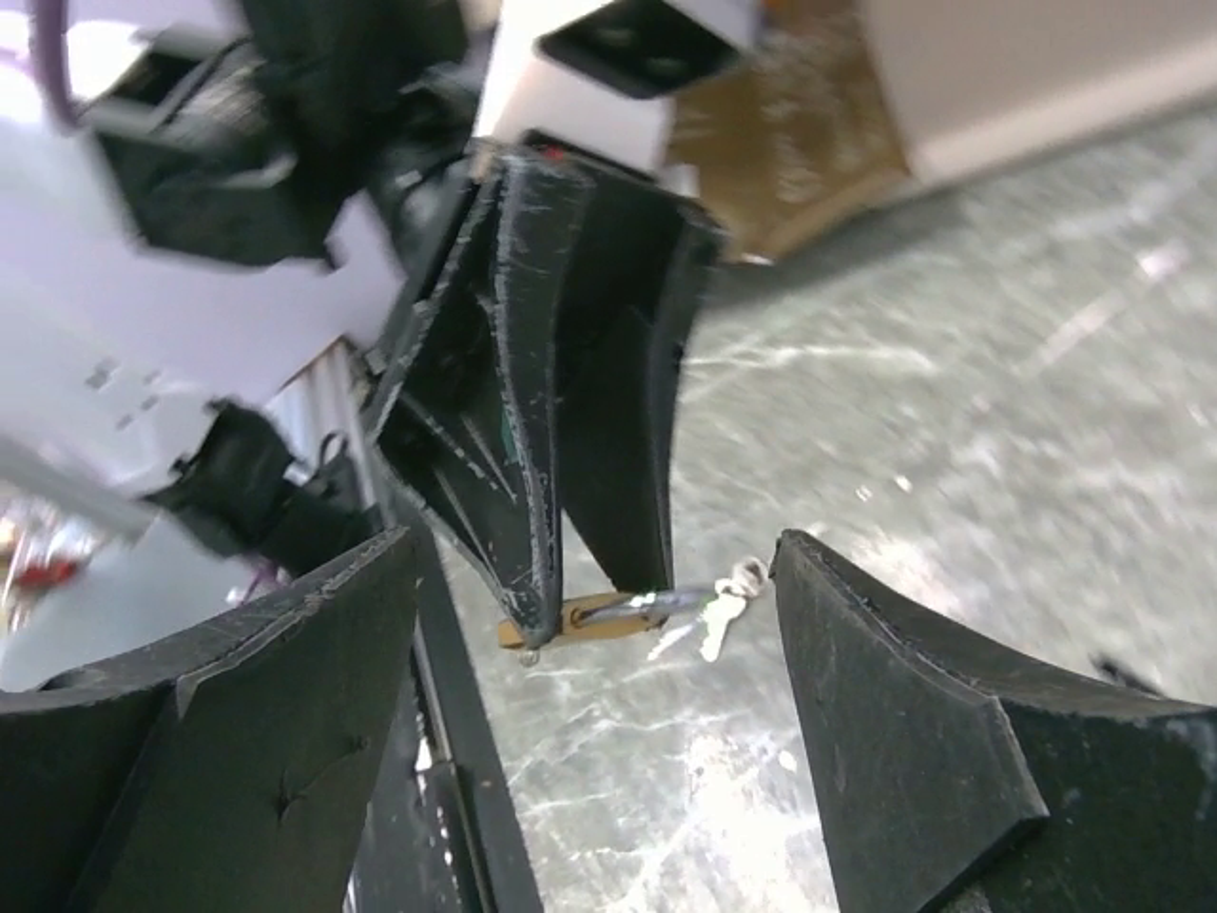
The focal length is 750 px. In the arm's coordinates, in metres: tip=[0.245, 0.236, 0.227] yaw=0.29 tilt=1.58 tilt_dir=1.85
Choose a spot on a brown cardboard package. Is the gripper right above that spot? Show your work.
Brown cardboard package: at (788, 141)
Where the gripper would land: (893, 812)
Error right in the picture ≈ 0.038 m (as if seen from straight overhead; perspective puts the point's pixel left of the landing spot)
Error up in the picture ≈ 0.394 m
Picture right, in the arm's axes = (cos(yaw), sin(yaw)) = (cos(0.29), sin(0.29)) = (0.958, 0.286)
Picture up, in the arm's axes = (-sin(yaw), cos(yaw)) = (-0.286, 0.958)
Move = error right · picture right + error up · picture up = 0.038 · (0.958, 0.286) + 0.394 · (-0.286, 0.958) = (-0.076, 0.388) m
Goal = tip + move = (0.245, 0.236) + (-0.076, 0.388) = (0.169, 0.624) m
Length of the move = √((-0.076)² + 0.388²) = 0.395 m
Lined up (within 0.02 m)? 0.395 ≥ 0.02, so no
